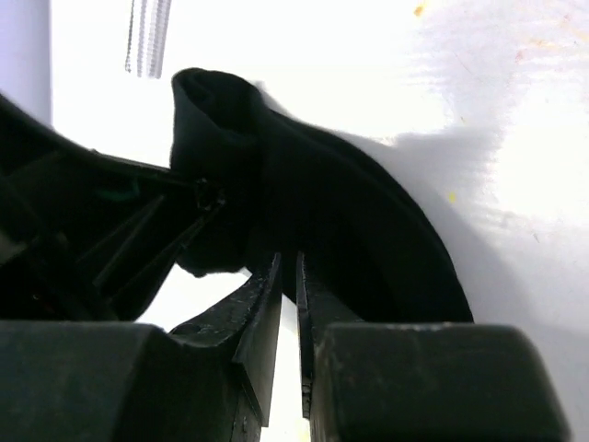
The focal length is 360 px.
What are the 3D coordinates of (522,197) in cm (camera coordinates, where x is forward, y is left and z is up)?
(10.6, -6.5, 0.6)

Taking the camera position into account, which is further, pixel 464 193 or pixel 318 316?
pixel 464 193

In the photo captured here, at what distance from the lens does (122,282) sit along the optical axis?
13.4 cm

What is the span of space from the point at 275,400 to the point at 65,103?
48.8cm

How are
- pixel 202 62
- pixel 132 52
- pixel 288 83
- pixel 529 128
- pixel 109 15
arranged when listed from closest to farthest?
pixel 529 128
pixel 288 83
pixel 202 62
pixel 132 52
pixel 109 15

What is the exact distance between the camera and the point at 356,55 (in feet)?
0.478

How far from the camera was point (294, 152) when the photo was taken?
155 millimetres

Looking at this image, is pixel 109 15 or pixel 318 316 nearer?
pixel 318 316

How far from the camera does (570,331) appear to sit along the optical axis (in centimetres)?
9.9

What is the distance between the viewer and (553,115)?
3.93 inches

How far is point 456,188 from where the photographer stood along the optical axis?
120 mm

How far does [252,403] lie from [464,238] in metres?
0.083

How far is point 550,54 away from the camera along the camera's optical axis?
9.9 cm

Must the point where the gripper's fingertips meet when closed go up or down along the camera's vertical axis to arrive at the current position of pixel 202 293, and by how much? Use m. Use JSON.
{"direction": "down", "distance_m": 0.031}

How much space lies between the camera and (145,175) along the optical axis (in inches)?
5.43

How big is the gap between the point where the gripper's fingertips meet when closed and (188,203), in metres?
0.054

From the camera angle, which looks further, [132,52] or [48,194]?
[132,52]

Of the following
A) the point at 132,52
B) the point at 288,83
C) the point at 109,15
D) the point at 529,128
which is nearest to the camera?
the point at 529,128

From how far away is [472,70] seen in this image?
0.114 metres

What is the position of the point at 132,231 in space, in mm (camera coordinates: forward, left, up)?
(134, 63, -5)

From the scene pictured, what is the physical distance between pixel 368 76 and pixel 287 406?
163 millimetres

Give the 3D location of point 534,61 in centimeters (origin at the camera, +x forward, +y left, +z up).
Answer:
(10.2, -6.7, 4.5)

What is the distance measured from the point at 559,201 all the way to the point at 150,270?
0.141m

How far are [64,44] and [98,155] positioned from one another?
0.476 meters

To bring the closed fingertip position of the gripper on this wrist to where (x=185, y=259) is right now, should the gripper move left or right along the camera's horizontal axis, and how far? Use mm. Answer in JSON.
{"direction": "left", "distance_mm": 52}

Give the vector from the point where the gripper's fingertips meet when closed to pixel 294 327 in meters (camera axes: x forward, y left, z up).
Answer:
(0.032, -0.001, -0.036)
